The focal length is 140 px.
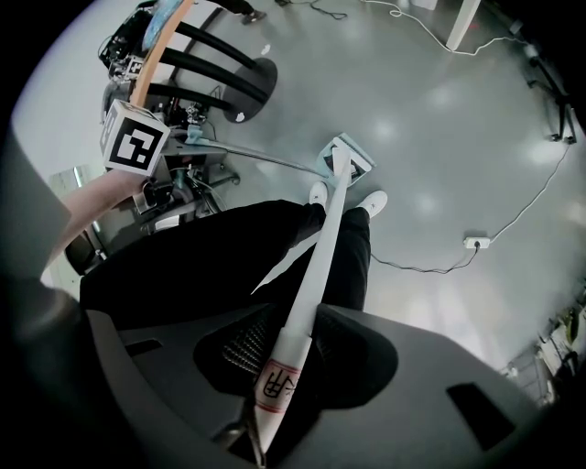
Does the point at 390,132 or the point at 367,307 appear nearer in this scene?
the point at 390,132

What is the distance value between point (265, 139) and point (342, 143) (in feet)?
1.795

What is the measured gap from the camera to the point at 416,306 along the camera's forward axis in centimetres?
74.6

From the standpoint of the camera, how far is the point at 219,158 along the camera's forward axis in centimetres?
20.9

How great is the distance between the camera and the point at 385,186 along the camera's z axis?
0.645 metres

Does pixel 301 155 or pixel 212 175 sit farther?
pixel 212 175

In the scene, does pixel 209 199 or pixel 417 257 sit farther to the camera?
pixel 209 199

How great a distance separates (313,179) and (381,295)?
0.925m

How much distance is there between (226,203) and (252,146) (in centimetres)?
60.6

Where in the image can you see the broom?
[316,266]

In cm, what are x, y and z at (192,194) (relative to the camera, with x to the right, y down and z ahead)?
(-69.9, -27.6, 79.8)

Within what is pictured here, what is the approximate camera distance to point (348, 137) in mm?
634

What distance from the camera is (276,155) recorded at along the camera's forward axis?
0.863 metres

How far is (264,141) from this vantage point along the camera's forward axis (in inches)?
33.96

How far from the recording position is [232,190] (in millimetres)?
1164

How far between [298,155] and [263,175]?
1.034ft

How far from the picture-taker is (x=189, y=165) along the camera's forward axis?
16.6 cm

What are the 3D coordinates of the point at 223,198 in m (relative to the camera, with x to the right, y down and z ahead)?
(-0.703, -0.363, 1.250)
